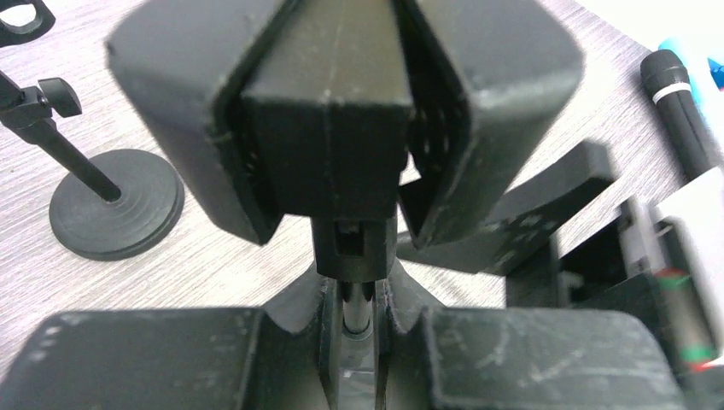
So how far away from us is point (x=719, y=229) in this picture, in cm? 11.5 cm
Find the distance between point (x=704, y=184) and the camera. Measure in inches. 4.9 in
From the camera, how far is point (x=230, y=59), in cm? 4.1 cm
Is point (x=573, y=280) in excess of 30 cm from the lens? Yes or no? no
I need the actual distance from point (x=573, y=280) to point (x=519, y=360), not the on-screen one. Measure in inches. 6.3 in
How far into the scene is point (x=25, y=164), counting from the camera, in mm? 364 mm
